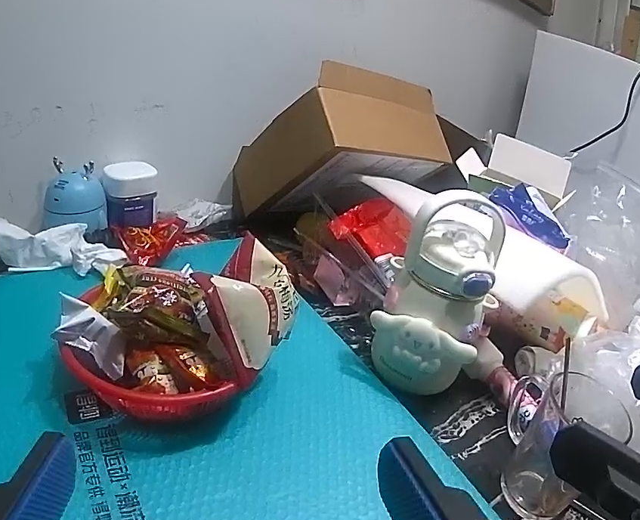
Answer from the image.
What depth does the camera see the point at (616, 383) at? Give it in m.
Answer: approximately 0.35 meters
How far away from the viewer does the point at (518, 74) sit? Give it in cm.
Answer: approximately 106 centimeters
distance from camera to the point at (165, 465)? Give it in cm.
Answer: approximately 31 centimeters
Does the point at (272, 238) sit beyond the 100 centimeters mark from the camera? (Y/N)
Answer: N
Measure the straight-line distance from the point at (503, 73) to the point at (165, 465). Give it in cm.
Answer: approximately 110 centimeters
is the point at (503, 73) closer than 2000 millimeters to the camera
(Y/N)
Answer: Y
